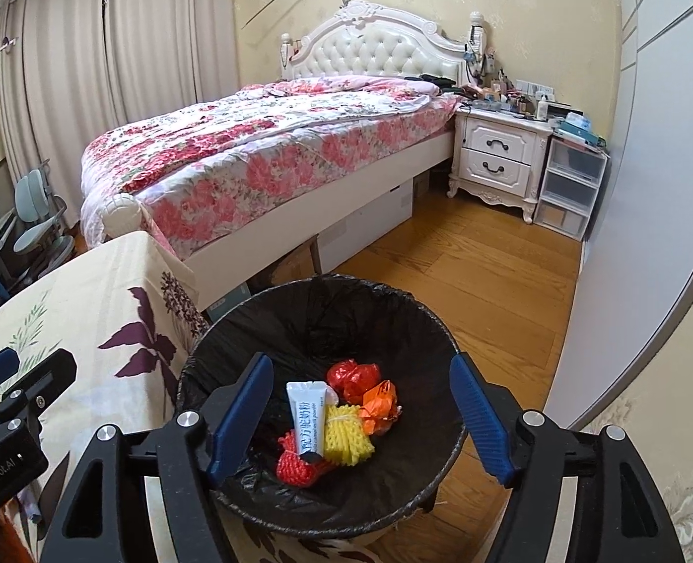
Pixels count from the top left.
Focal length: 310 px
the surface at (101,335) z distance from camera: 8.6 in
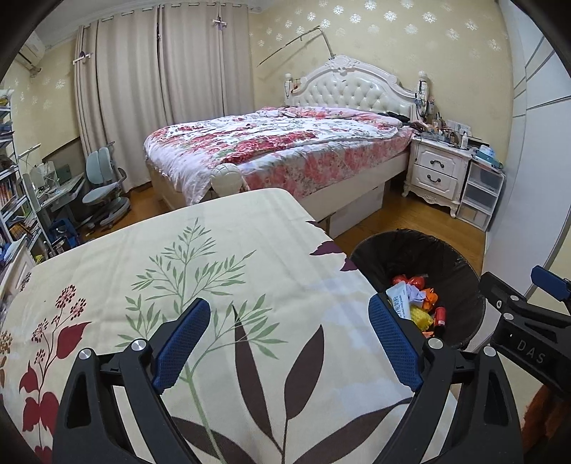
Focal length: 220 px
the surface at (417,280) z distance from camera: 15.7 in
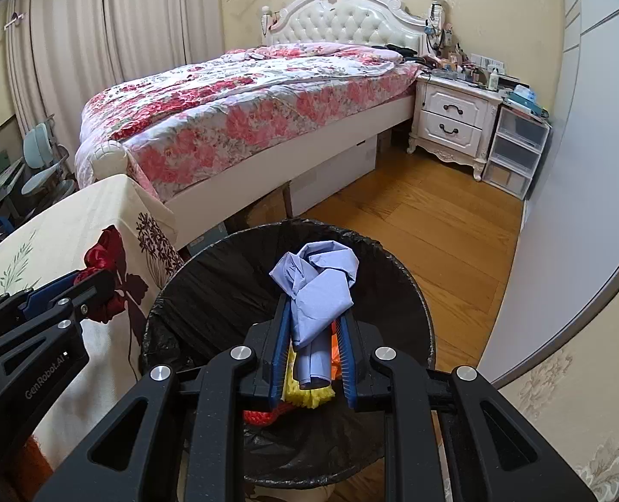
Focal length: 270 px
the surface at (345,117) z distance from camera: 40.4 in
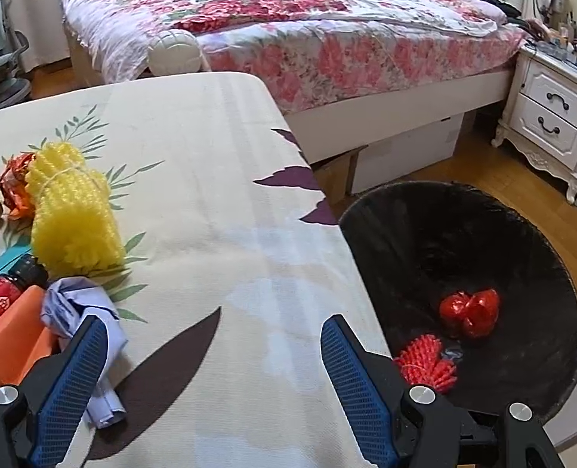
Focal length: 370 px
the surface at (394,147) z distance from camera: 48.8 in
